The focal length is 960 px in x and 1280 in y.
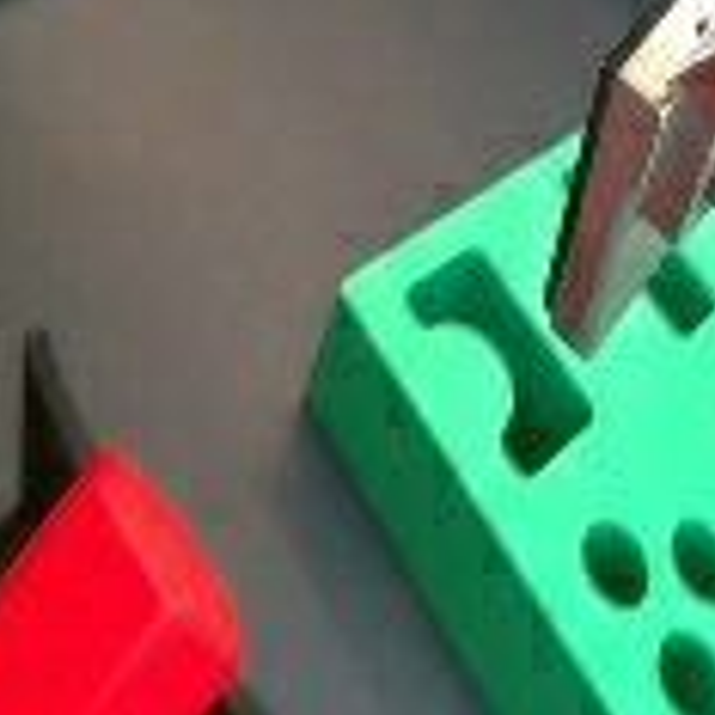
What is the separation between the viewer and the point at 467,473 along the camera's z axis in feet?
0.973

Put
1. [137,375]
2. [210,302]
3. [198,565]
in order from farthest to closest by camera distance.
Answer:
[210,302]
[137,375]
[198,565]

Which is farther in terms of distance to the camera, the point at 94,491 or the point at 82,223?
the point at 82,223

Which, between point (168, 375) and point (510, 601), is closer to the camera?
point (510, 601)

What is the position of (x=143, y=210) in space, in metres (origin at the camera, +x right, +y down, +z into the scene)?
(-0.084, -0.043, 0.368)

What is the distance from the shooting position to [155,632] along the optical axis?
197 mm

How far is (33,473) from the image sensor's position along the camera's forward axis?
0.276m

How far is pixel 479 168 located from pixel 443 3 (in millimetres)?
86

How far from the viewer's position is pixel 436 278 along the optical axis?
0.335 m

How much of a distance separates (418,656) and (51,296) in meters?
0.159

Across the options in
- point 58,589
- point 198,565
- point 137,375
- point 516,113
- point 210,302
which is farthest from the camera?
point 516,113

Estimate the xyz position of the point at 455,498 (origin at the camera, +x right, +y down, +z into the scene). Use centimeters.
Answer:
(3.0, 3.2, 30.1)

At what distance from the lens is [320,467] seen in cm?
34.2

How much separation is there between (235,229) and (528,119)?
0.531ft

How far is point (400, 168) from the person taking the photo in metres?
0.419

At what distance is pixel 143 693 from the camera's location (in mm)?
201

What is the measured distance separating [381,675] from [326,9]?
0.246m

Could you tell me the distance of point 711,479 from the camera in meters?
0.325

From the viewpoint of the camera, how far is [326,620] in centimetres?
31.8

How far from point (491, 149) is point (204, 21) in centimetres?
14.0

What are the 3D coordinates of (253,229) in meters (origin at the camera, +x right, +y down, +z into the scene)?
(-0.042, -0.039, 0.380)

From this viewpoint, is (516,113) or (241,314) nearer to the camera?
(241,314)

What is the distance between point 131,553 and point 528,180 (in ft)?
0.705
